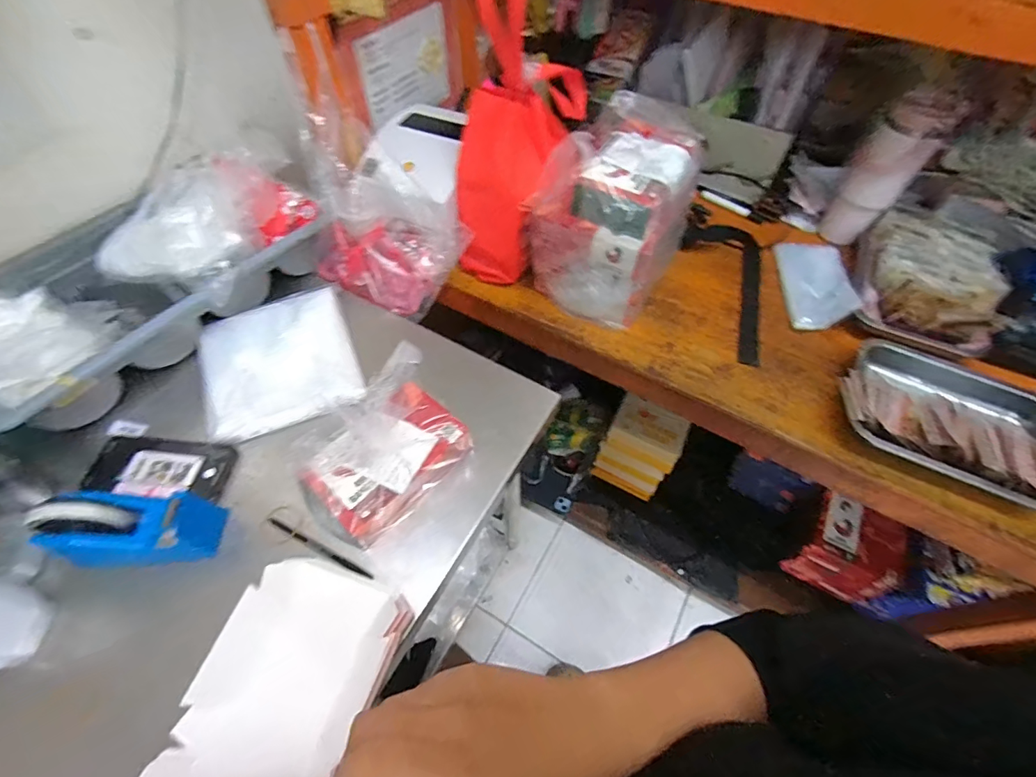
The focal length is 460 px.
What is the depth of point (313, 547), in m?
0.53
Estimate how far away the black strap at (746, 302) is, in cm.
77.9
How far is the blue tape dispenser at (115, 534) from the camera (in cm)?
49.8
